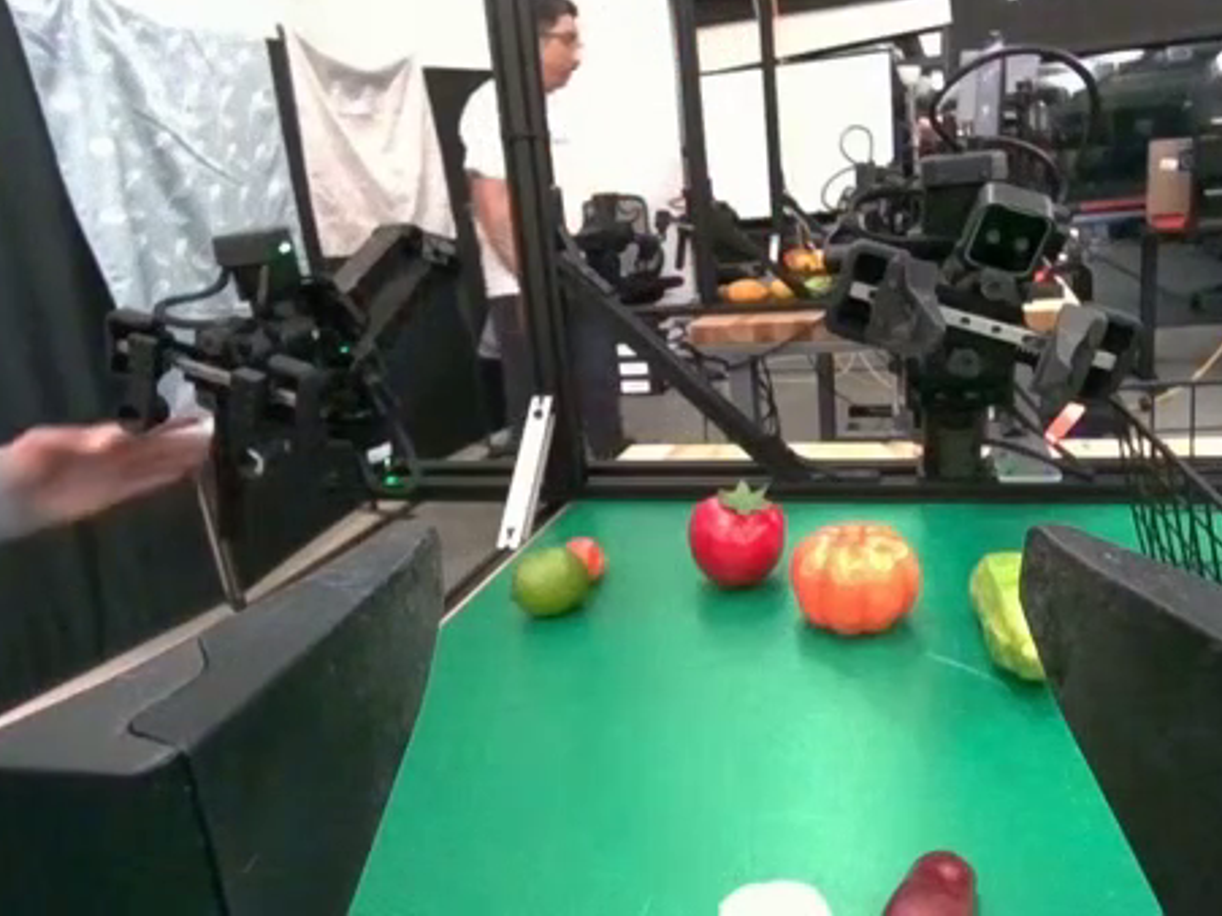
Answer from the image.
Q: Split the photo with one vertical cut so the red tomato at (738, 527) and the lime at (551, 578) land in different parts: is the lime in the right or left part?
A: left
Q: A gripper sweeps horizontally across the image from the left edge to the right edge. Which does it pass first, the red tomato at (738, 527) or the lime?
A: the lime
